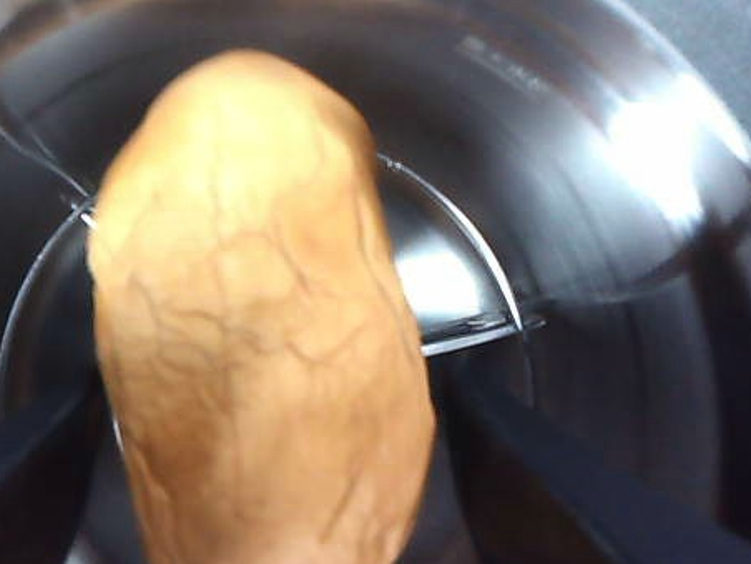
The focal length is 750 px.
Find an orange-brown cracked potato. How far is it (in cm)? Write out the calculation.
Location: (250, 295)
Opposite edges: (101, 374), (407, 301)
Apparent size = √((407 - 101)² + (374 - 301)²) = 315 px
Actual size ≈ 4.3 cm
Depth = focal length · actual size / apparent size = 750 · 4.3 / 315 = 10.2 cm
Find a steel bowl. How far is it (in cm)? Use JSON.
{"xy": [590, 230], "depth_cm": 12.4}
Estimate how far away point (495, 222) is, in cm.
14.2
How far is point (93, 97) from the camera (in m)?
0.124
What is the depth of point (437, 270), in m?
0.153
